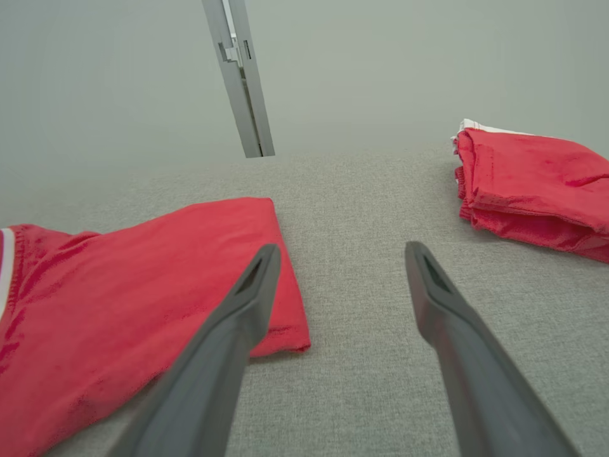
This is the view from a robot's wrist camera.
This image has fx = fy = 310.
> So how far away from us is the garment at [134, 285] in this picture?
Roughly 21.9 cm.
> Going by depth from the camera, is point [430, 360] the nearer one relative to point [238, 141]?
Yep.
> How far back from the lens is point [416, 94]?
Roughly 68.6 cm.
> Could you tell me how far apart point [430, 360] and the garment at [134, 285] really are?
Roughly 19.8 cm.
